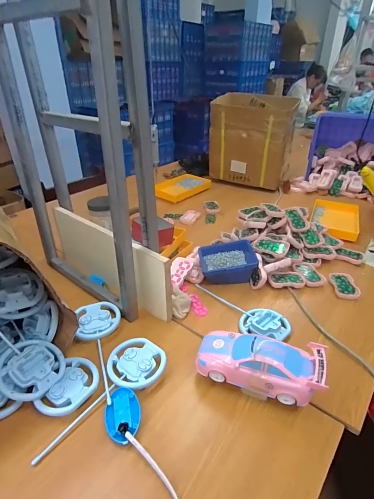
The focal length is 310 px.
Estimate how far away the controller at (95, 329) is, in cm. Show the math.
Opposite edges: (118, 308), (106, 401)
Real size: about 17.7 cm
Size in pixels = sqrt((118 - 106)^2 + (401 - 308)^2) = 94 px
Depth = focal length * real size / size in pixels = 310 * 17.7 / 94 = 58.4 cm
